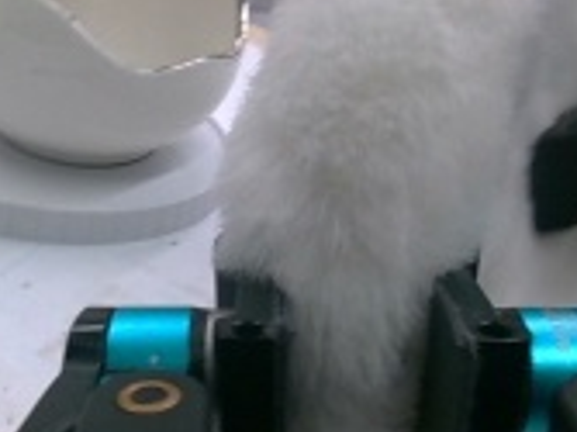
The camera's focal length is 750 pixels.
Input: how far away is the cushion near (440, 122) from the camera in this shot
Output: Approx. 9.4 cm.
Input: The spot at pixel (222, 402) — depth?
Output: Approx. 8.3 cm.
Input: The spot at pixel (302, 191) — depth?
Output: Approx. 9.8 cm.
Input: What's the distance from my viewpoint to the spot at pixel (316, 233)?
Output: Approx. 9.6 cm.
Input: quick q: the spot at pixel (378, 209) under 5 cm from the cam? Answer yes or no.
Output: No.
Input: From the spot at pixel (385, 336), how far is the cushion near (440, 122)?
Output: Approx. 2.7 cm.
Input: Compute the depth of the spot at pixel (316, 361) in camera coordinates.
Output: Approx. 9.4 cm.
